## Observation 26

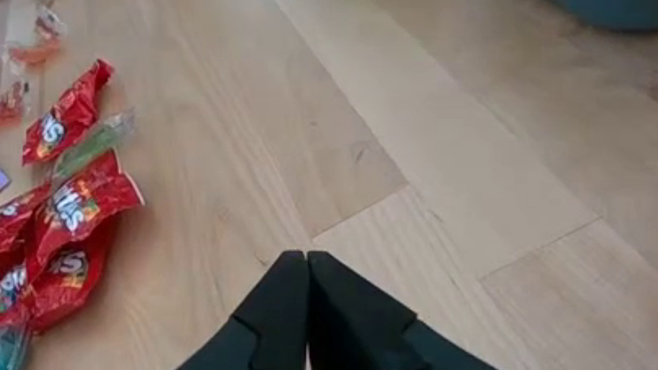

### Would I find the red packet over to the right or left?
Left.

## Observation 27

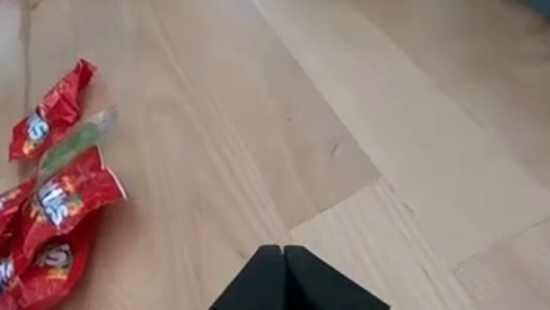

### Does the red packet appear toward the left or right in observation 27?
Left.

